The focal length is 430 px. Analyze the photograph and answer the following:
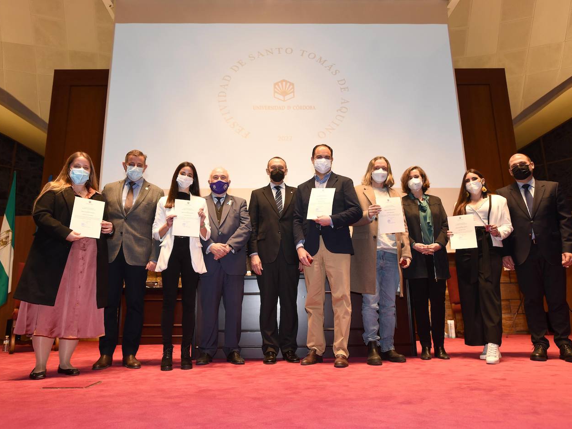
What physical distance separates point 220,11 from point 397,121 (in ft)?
8.87

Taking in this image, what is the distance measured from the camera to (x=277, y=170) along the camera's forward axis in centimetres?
335

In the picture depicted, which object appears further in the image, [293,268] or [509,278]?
[509,278]

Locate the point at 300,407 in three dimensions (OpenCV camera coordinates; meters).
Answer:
(0.06, 0.77, 1.72)

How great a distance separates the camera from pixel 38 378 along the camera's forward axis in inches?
98.2

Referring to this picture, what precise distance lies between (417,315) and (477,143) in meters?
3.82

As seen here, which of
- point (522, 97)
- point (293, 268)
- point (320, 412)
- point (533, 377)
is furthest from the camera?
point (522, 97)

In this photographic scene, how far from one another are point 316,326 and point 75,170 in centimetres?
191

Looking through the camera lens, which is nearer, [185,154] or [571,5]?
[185,154]

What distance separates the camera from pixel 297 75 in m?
5.41

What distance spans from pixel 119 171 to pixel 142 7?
222cm

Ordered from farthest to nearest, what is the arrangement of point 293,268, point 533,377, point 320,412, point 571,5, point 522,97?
point 522,97, point 571,5, point 293,268, point 533,377, point 320,412

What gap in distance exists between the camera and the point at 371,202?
324 centimetres

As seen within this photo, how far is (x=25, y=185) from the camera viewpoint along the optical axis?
8179 millimetres

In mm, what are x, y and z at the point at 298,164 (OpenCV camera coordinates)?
(155, -596, 5153)

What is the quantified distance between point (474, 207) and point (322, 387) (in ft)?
6.40

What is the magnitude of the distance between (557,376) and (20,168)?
8.85 metres

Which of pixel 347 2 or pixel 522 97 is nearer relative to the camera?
pixel 347 2

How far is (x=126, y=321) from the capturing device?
9.90 feet

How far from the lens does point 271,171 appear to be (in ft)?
11.0

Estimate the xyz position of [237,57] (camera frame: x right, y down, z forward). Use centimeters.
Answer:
(-62, -200, 547)

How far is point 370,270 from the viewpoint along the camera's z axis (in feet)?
10.2

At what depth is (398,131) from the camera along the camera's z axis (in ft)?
17.3
